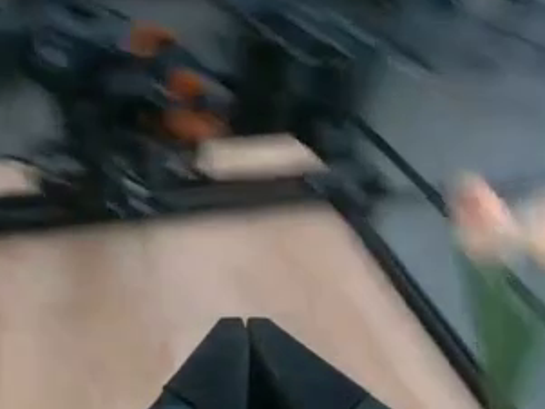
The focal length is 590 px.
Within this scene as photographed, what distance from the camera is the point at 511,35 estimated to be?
13.920 feet

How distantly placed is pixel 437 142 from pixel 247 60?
103.2 centimetres

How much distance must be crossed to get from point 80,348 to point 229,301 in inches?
7.19

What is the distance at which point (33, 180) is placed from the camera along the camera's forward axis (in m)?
0.782

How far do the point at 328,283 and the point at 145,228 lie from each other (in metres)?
0.250

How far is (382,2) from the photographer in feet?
12.277

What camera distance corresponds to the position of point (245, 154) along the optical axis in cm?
92.8

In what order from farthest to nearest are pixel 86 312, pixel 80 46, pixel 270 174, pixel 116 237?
pixel 270 174 → pixel 116 237 → pixel 86 312 → pixel 80 46

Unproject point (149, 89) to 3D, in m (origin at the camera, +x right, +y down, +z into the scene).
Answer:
(-0.126, -0.117, 0.591)

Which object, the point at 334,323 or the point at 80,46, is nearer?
the point at 80,46

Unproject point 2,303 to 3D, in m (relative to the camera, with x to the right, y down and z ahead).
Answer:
(-0.307, 0.112, 0.627)

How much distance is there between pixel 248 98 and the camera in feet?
7.285

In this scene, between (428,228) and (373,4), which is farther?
(373,4)

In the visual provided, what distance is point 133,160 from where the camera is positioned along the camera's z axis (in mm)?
624

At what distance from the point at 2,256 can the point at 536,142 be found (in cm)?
284.8

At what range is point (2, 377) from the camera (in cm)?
55.0

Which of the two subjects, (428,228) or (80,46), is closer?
(80,46)

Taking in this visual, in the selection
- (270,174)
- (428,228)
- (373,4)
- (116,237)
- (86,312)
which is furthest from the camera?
(373,4)

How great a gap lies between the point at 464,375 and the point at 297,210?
320mm

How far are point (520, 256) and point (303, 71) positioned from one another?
1.858 metres

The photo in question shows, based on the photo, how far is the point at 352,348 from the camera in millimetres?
667

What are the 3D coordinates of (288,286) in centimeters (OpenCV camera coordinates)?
(1.8, 10.2, 72.9)

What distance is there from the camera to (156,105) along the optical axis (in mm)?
604
